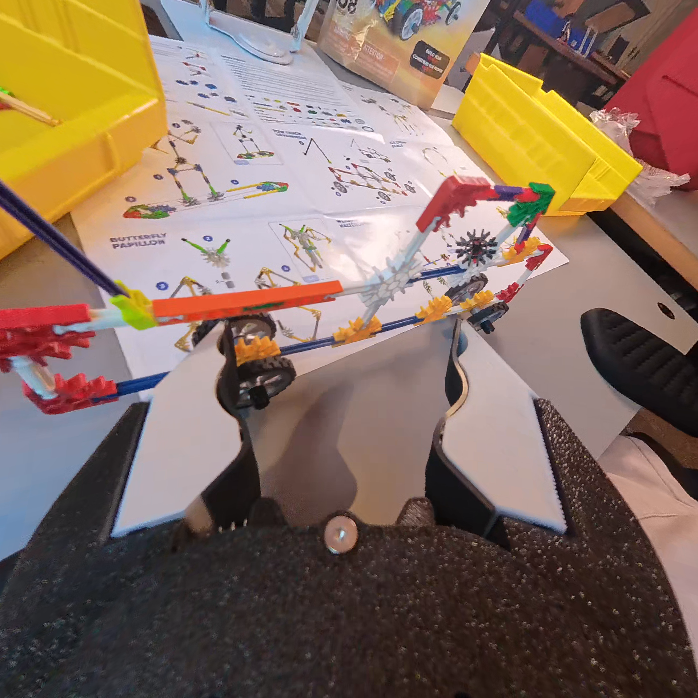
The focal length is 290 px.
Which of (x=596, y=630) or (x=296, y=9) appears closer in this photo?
(x=596, y=630)

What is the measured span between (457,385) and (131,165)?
28.9 centimetres

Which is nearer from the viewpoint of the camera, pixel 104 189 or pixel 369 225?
pixel 104 189

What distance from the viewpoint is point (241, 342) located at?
13.1cm

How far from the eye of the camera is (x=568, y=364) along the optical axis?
0.316 meters

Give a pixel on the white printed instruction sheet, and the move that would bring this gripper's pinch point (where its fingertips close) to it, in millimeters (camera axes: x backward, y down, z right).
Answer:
(264, 151), offset (-151, -190, -88)

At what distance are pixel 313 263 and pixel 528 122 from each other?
18.88 inches

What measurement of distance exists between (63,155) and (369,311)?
0.179m

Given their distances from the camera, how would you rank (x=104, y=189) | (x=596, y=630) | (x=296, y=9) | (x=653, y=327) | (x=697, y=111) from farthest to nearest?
(x=296, y=9), (x=697, y=111), (x=653, y=327), (x=104, y=189), (x=596, y=630)

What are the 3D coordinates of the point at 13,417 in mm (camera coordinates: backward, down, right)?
(-133, 31, -152)

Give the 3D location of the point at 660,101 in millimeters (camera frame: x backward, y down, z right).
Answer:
(-734, -619, 780)

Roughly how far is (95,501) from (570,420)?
336 mm

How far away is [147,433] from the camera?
0.075m

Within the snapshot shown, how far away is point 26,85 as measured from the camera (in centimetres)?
21.0

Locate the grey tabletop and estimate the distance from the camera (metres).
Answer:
[566,272], 0.432 metres

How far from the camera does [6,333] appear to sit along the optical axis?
0.083 metres

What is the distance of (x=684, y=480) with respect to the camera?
1.216ft

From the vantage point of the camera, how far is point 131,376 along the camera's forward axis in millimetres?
159

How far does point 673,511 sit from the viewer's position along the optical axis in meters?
0.246
